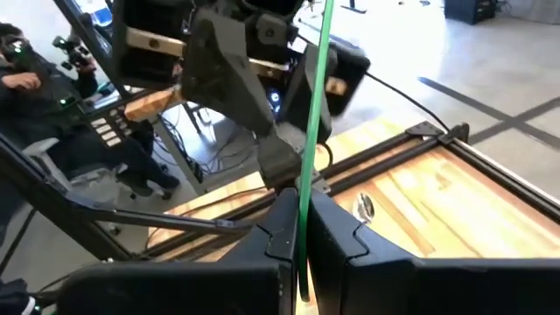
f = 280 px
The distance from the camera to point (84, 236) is 48.8 centimetres.
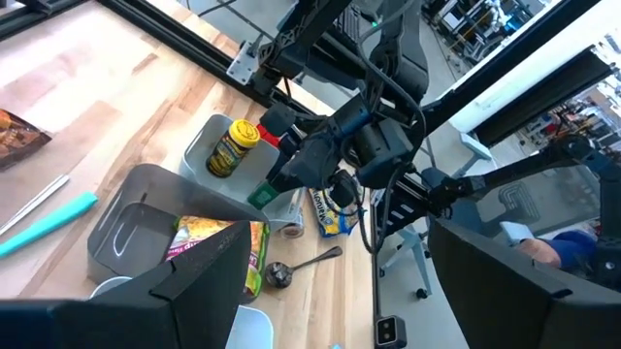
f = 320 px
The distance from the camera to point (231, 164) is 52.2 centimetres.
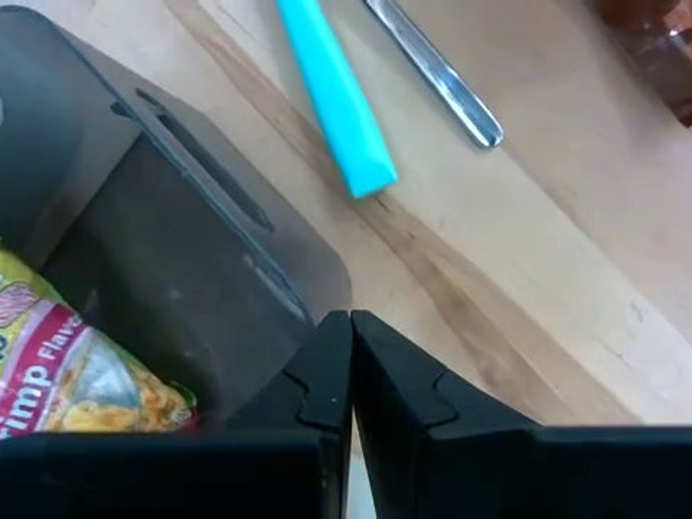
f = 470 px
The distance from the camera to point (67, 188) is 20.8 centimetres.
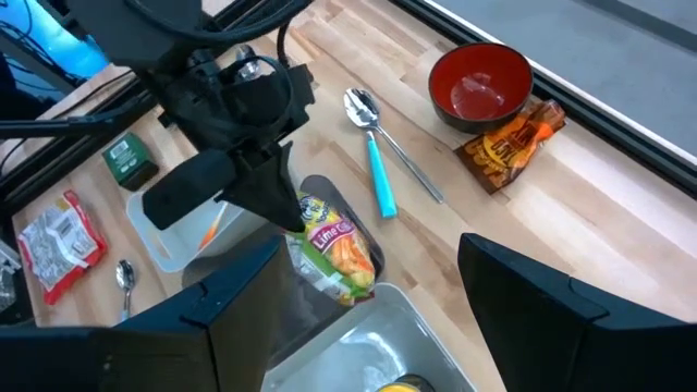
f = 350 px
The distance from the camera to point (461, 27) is 50.9 centimetres.
